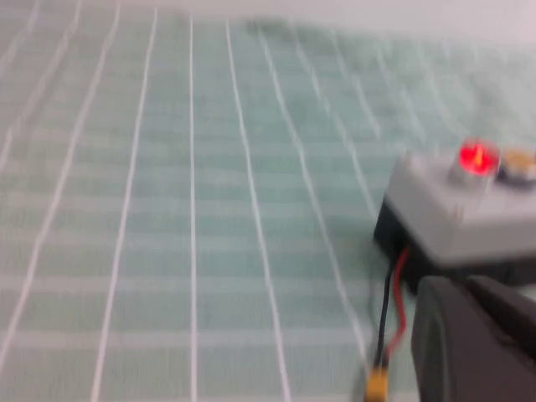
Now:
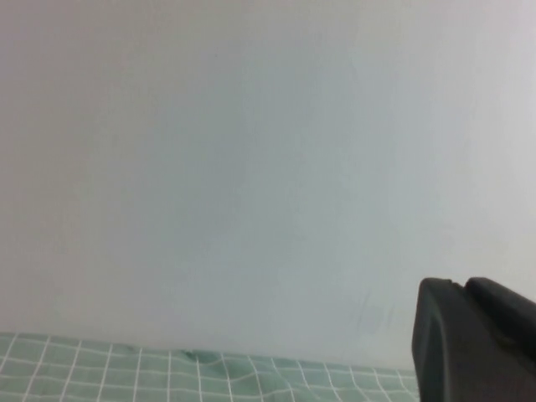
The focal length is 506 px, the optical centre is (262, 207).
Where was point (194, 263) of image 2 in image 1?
out of view
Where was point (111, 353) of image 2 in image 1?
[158, 27]
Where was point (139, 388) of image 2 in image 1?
[195, 53]
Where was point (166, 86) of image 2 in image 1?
out of view
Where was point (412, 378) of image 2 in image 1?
[515, 59]
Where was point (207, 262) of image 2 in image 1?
out of view
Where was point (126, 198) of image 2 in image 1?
out of view
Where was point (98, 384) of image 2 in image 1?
[146, 48]
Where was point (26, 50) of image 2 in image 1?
out of view
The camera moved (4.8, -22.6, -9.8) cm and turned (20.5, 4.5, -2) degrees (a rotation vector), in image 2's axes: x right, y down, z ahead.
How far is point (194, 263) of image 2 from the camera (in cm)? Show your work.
Match in image 1: out of view, so can't triangulate
Depth by eye: about 79.1 cm
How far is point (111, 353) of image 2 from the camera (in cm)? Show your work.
Match in image 1: (158, 27)
Lens distortion: small
Corrected for the turn = (158, 27) rotated by (-20.5, -4.5, 2) degrees = (126, 210)
Parallax in y = 210 - 353 = -143 px
Pixels from centre = 210 - 207 = 3 px
Depth = (focal length * move down - pixels from centre * move ahead) / parallax = (506 * (-22.6) - 3 * (-9.8)) / (-143) = (-11435.6 - (-29.4)) / (-143) = -11406.2 / (-143) = 79.8 cm
